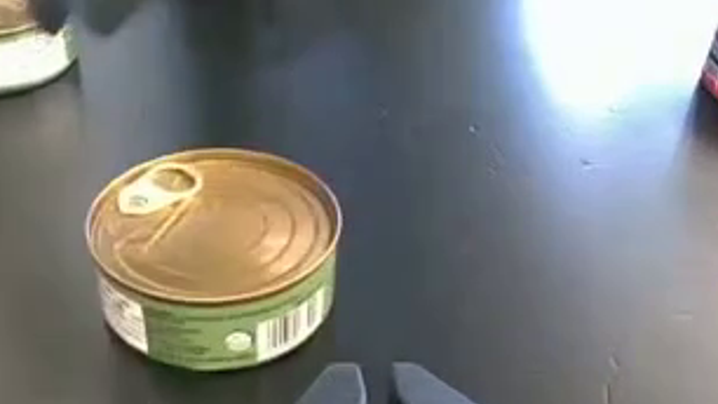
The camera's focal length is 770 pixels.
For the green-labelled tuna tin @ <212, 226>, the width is 7.4 centimetres.
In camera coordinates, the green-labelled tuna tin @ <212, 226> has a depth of 24.8 centimetres.
